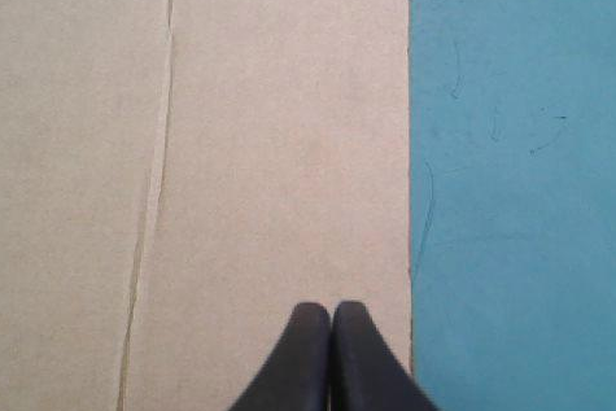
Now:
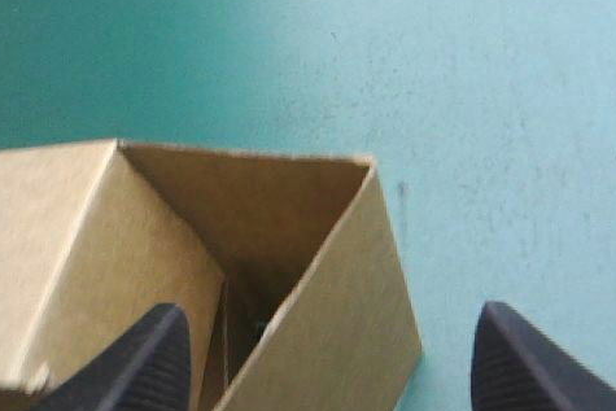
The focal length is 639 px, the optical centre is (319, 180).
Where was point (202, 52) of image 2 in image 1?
out of view
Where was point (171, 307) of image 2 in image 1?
on the gripper
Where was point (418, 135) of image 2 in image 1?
out of view
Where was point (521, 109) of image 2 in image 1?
out of view
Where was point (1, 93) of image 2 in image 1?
out of view
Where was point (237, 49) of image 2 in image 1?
out of view
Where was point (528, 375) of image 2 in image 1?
on the gripper
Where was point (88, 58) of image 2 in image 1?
out of view
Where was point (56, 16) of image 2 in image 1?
out of view
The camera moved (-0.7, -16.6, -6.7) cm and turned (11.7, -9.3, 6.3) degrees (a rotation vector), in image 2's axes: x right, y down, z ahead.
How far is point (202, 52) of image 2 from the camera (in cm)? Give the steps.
Match in image 1: out of view, so can't triangulate
Depth ≈ 51.8 cm
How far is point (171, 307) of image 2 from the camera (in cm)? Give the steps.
Match in image 1: it moves with the camera, so can't triangulate
Depth ≈ 11.5 cm
